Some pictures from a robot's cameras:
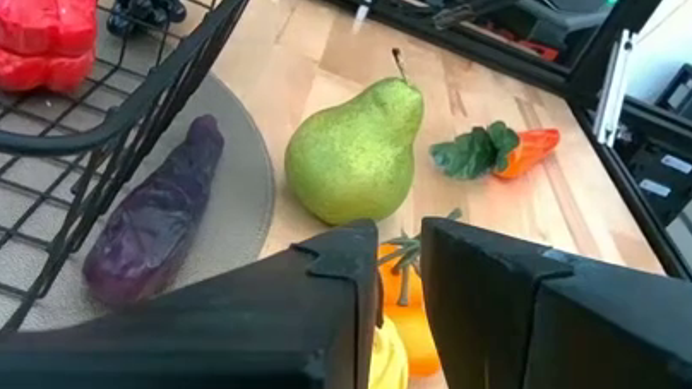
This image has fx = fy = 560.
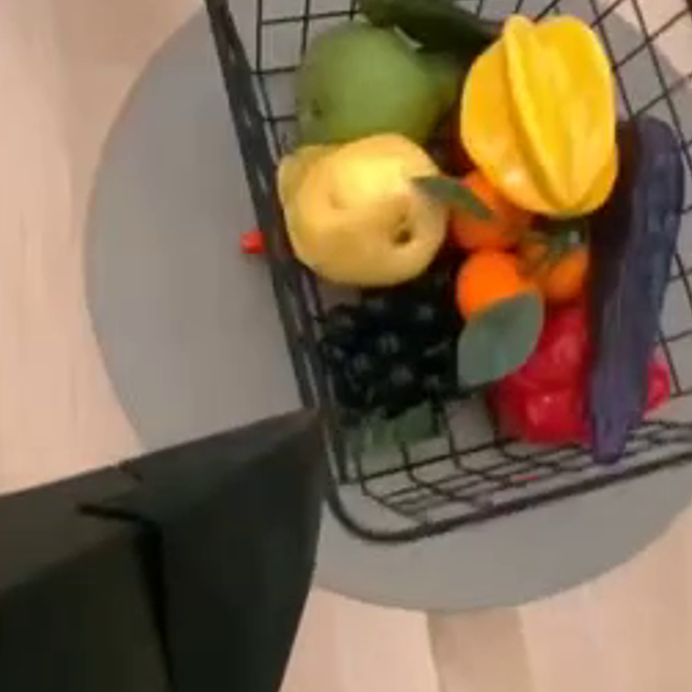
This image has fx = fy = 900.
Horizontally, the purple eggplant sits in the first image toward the left.
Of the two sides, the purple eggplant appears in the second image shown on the right.
